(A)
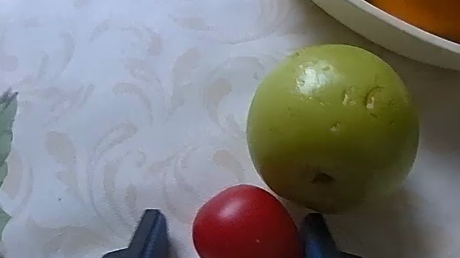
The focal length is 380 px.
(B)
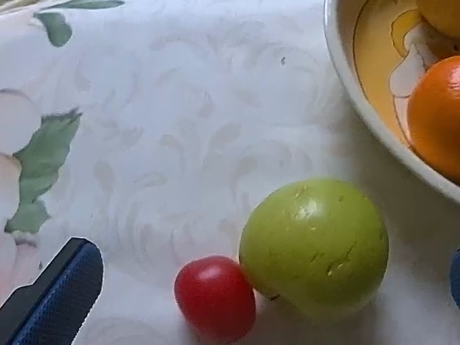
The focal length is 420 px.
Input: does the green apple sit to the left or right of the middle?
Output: right
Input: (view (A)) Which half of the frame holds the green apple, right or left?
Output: right
